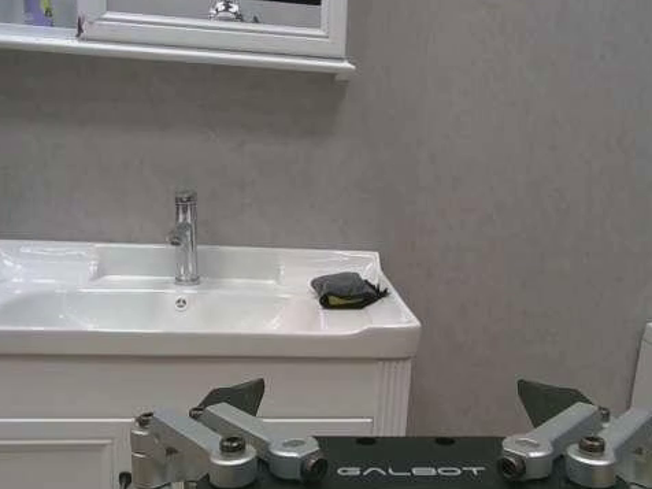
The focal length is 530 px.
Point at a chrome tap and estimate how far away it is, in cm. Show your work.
Location: (182, 236)
Endpoints: (181, 191), (185, 284)
Size in pixels = sqrt((185 - 181)**2 + (284 - 191)**2) = 93 px
Physical size ~ 18.8 cm
Distance from the camera = focal length * physical size / size in pixels = 530 * 18.8 / 93 = 107.1 cm
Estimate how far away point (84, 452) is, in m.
0.727
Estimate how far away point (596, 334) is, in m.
1.285
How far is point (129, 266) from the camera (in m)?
1.100
